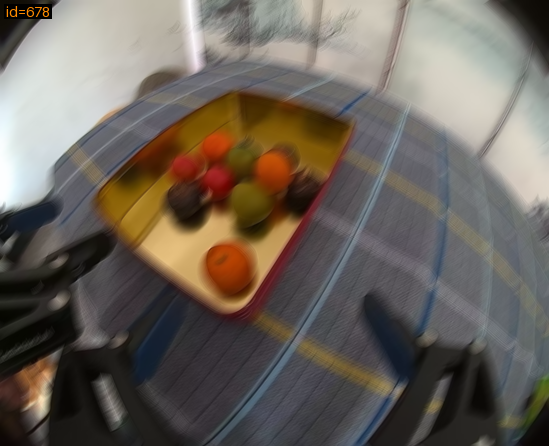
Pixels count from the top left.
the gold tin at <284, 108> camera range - 23.9 cm.
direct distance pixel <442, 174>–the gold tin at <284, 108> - 27.2 cm.
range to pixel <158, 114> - 30.6 cm.
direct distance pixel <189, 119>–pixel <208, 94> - 19.6 cm.
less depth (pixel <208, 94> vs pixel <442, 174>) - Pixel <442, 174>.
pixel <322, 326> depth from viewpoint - 14.6 cm.
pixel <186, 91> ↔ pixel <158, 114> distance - 10.9 cm.
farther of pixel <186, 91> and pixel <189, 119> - Pixel <186, 91>.
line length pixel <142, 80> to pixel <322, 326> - 181.2 cm.
